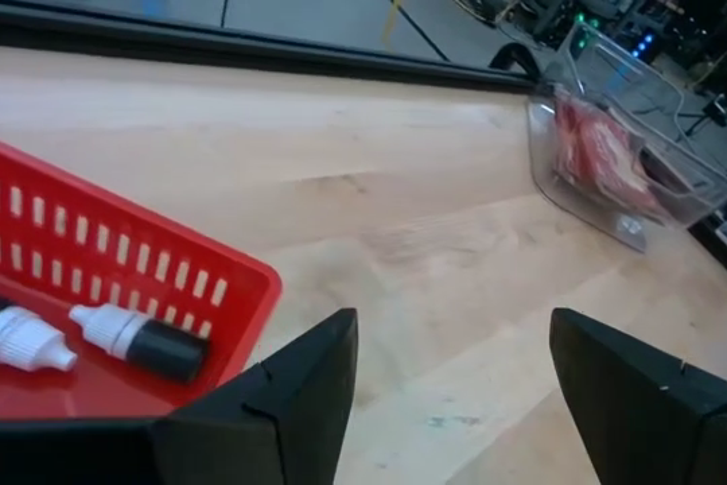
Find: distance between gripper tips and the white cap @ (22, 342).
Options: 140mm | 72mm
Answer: 140mm
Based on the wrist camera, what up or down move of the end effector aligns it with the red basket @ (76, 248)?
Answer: Up by 3mm
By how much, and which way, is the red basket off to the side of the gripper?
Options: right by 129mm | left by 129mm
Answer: left by 129mm
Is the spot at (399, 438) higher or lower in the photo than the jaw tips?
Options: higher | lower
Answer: lower
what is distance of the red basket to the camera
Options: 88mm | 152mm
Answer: 152mm
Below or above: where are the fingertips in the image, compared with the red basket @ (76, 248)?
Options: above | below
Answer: below
